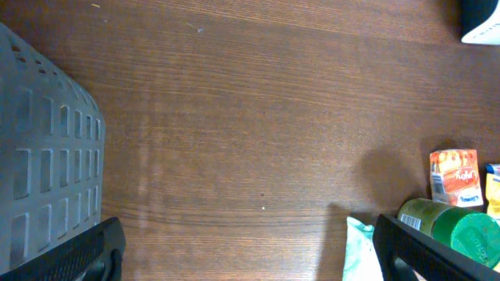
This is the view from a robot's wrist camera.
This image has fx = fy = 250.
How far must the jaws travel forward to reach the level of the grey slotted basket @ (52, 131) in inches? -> 3.8 inches
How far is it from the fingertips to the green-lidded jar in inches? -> 11.5 inches
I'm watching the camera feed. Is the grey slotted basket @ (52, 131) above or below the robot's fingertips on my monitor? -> above
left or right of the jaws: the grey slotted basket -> left
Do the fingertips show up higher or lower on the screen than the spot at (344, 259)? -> higher
